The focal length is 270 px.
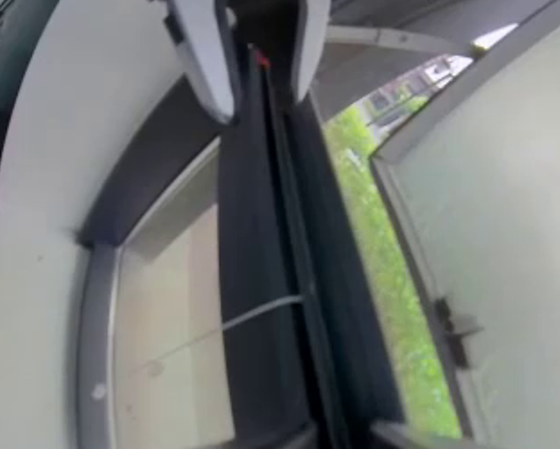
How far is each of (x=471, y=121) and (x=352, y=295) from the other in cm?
47.7

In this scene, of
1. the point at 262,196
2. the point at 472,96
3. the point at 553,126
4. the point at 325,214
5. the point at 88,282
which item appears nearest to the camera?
the point at 325,214

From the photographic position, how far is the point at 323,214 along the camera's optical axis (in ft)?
0.52

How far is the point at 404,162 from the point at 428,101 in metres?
0.13

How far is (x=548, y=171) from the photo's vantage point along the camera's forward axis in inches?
11.00

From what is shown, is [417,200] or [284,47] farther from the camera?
[417,200]

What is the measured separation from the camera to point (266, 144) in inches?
8.86

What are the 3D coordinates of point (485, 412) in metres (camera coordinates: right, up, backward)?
(0.282, -0.252, -0.245)

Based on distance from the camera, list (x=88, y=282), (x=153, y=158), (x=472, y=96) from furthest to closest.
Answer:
(x=88, y=282) → (x=153, y=158) → (x=472, y=96)

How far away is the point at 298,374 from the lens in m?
0.13

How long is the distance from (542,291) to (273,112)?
386mm

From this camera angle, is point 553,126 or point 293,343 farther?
point 553,126

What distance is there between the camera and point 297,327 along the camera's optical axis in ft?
0.46

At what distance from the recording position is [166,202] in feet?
2.16

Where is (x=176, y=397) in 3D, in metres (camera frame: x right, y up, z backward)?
(-0.299, -0.443, -0.627)

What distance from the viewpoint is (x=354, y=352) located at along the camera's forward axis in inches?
4.64

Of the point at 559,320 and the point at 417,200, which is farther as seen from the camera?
the point at 417,200

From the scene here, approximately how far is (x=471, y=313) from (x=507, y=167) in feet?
0.78

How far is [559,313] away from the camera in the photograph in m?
0.22

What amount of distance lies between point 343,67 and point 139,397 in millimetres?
874

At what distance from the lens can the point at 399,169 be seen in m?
0.54

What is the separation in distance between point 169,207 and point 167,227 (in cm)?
8.4

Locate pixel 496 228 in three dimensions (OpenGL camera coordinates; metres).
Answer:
(0.318, 0.010, -0.329)
